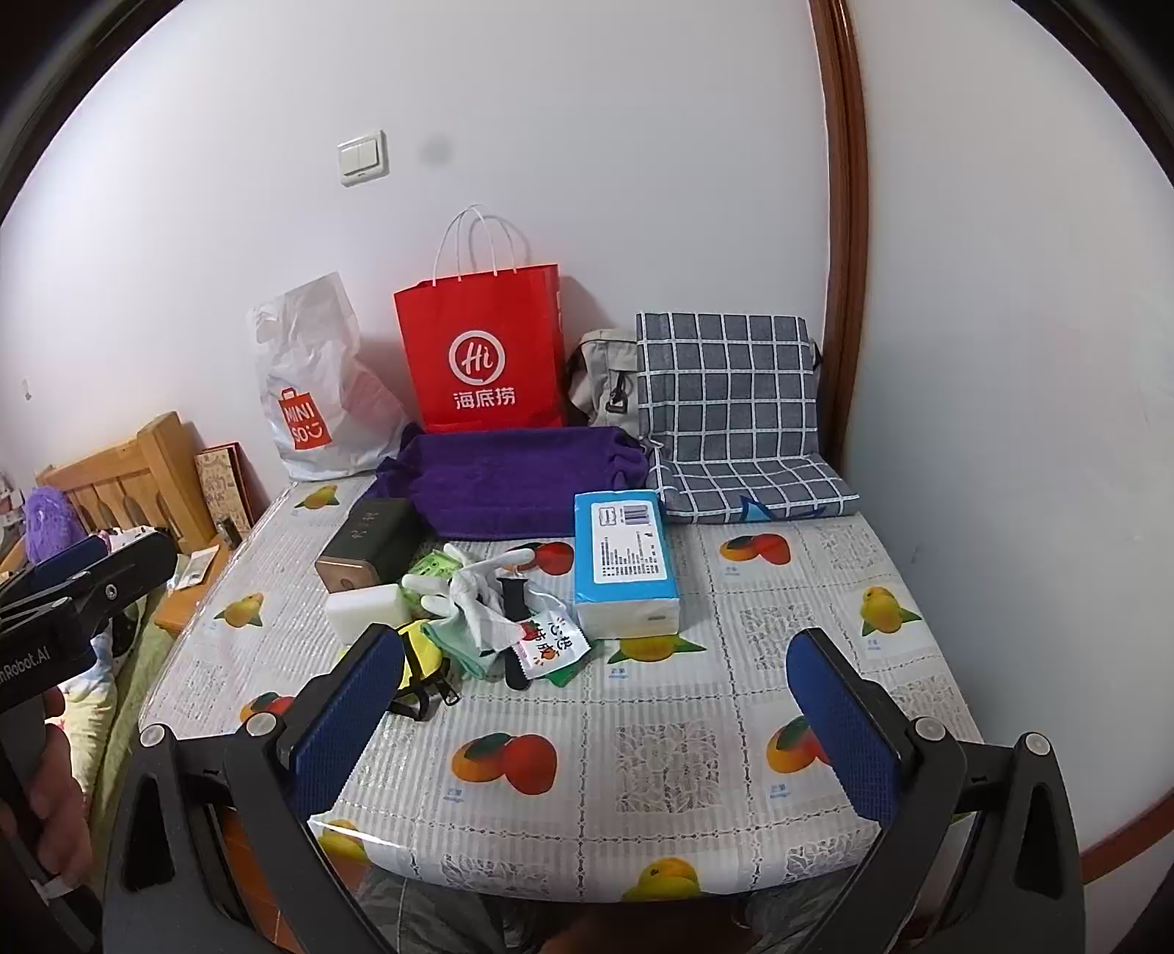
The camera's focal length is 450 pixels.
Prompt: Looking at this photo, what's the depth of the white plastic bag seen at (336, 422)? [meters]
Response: about 0.586 meters

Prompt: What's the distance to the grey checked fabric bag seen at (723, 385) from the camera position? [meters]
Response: about 0.599 meters

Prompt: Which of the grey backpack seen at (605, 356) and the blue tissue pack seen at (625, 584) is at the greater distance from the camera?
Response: the grey backpack

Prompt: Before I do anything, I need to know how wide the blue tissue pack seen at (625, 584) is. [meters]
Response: about 0.088 meters

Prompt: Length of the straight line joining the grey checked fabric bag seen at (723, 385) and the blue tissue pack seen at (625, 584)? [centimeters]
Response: about 34.9 centimeters

